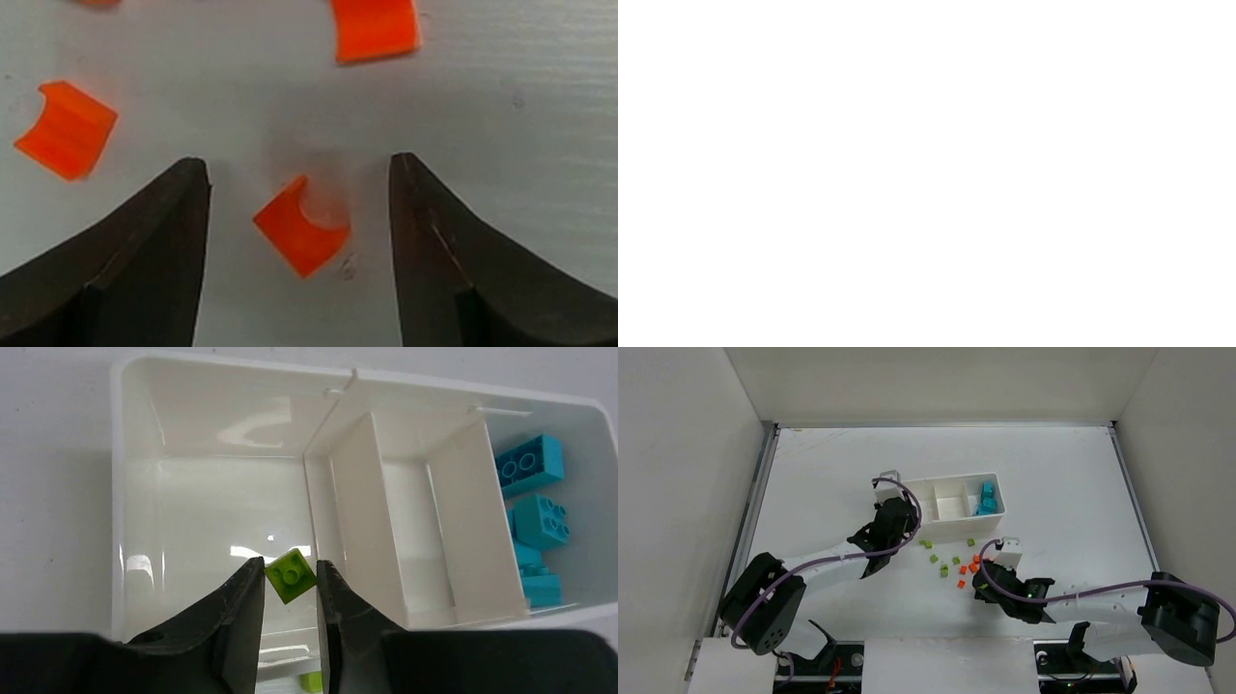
Q1. How far apart are the jaw tips and the orange curved lego at (x=302, y=225)?
A1. 0.014m

